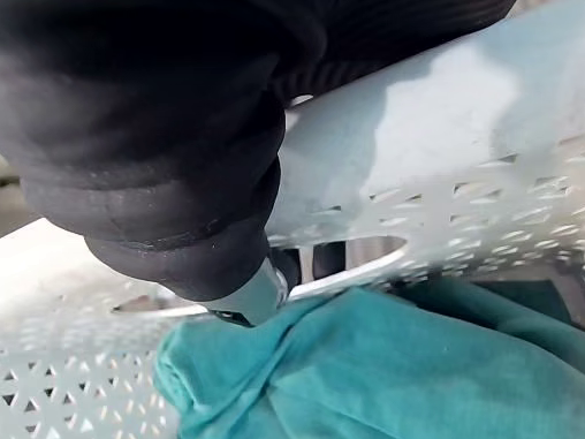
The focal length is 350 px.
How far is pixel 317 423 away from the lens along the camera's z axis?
0.155 metres

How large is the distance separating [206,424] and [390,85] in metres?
0.185

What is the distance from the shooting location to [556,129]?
7.6cm

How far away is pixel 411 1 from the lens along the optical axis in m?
0.065

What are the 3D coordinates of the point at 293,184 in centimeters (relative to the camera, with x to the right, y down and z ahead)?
(0.0, -0.8, 8.5)

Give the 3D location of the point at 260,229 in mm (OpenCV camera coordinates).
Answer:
(-7, 2, 73)

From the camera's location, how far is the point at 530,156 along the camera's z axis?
0.083 meters

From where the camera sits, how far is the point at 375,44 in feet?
0.250

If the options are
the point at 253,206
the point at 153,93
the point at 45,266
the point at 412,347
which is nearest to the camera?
the point at 153,93

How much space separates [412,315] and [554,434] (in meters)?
0.064

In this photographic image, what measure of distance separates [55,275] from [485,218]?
0.443ft

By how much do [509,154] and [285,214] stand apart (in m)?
0.055

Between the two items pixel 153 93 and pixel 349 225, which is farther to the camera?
pixel 349 225

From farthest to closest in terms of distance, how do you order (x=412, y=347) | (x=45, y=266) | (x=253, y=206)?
(x=412, y=347)
(x=45, y=266)
(x=253, y=206)

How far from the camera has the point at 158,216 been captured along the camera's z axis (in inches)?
2.31

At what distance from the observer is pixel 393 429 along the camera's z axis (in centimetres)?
13.6

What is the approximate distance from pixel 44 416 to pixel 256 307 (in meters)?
0.163

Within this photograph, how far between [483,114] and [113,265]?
82mm

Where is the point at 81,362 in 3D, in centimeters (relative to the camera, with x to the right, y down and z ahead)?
(-12.3, 8.3, 19.9)

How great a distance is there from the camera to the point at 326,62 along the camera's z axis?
0.080 meters

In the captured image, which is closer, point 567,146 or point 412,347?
point 567,146

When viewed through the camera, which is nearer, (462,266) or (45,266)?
(45,266)

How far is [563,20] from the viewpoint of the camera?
0.217 ft
